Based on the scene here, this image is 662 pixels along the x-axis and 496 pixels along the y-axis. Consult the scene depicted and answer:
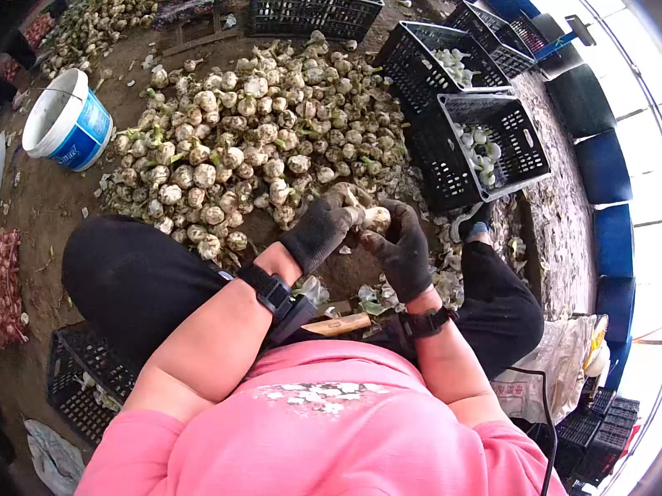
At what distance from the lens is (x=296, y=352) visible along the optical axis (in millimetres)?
295

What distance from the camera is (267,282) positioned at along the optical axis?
0.878ft

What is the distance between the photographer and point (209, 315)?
0.764ft

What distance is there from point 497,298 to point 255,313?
0.454m

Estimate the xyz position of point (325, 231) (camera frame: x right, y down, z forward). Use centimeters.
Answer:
(-0.6, -1.8, 28.2)

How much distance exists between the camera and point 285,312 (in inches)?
11.43

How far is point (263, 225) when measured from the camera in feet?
1.984

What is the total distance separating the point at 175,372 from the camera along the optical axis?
0.203 metres

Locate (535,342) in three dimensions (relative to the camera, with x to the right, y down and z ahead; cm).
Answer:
(42.8, 19.3, 37.8)

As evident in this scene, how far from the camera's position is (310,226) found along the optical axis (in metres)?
0.284

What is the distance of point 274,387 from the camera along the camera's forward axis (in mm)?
197

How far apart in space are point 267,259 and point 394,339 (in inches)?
8.84

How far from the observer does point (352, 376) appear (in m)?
0.247

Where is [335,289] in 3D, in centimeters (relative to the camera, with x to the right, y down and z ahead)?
(1.3, 11.1, 67.1)

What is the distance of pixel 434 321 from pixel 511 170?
78.0 centimetres
